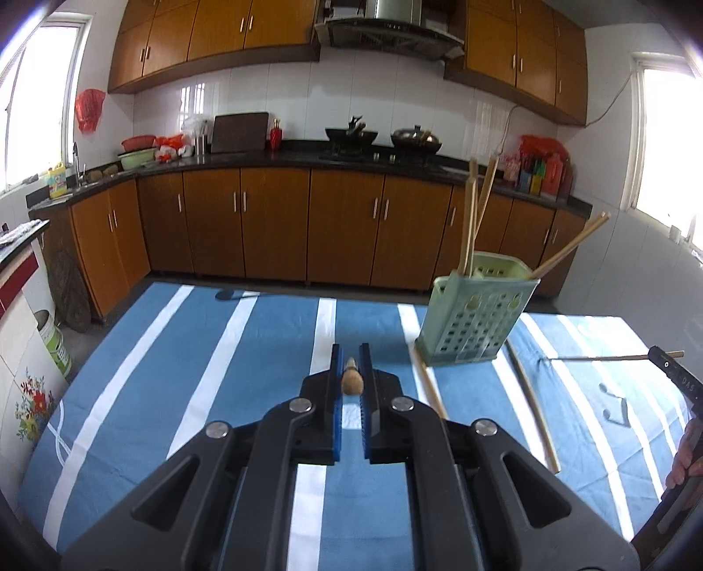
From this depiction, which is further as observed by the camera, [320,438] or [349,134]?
[349,134]

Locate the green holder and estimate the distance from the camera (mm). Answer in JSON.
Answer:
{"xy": [477, 316], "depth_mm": 302}

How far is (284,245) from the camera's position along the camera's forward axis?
1.470 metres

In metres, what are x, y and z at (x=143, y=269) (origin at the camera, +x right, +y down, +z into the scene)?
(-1.399, -0.121, 1.422)

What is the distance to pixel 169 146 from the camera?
147.0 centimetres

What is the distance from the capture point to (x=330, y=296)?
1.572 m

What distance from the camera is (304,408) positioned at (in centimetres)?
6.8

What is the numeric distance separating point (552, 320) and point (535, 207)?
1256 mm

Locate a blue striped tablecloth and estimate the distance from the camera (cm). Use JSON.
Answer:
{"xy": [185, 374], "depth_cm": 27.7}

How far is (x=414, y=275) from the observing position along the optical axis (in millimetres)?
1588

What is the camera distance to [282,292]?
1569mm

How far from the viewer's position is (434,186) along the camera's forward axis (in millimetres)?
1309

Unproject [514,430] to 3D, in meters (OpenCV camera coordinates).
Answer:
(0.199, 0.174, 0.250)

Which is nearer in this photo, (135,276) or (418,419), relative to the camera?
(418,419)

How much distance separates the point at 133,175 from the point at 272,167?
0.953 m

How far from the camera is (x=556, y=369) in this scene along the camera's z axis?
338mm

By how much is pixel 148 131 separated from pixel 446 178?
7.617ft

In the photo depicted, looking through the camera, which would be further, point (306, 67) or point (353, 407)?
point (306, 67)

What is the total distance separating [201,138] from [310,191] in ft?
3.523
